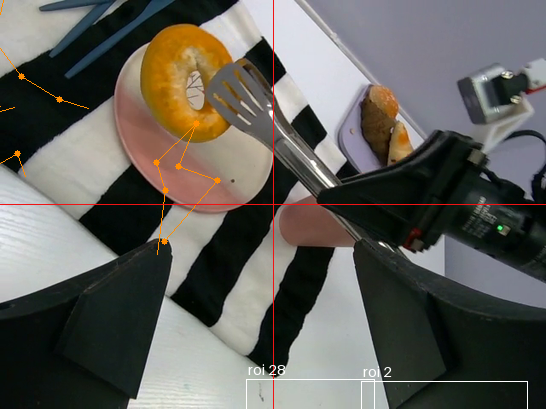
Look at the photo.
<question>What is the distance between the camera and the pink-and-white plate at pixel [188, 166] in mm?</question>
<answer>Estimated at 372 mm.</answer>
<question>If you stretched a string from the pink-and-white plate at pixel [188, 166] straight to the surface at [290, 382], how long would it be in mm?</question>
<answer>Around 306 mm, point to point.</answer>
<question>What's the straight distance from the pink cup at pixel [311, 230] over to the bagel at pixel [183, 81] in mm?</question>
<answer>That's roughly 227 mm.</answer>
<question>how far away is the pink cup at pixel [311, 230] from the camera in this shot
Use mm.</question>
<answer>Its depth is about 417 mm.</answer>
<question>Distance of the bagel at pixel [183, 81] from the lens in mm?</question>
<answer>The camera is 281 mm from the bagel at pixel [183, 81].</answer>
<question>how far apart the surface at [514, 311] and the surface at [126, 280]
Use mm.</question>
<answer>Close to 103 mm.</answer>
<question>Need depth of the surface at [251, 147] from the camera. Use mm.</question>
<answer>It's roughly 439 mm from the lens.</answer>
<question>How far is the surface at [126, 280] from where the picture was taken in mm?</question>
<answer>The camera is 104 mm from the surface at [126, 280].</answer>
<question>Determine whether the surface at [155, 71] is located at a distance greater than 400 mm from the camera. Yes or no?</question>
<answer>no</answer>
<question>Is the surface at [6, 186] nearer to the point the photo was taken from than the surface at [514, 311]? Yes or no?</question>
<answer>no</answer>
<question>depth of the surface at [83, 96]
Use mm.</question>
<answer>Roughly 312 mm from the viewpoint.</answer>
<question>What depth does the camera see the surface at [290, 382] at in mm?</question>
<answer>I'd say 436 mm.</answer>
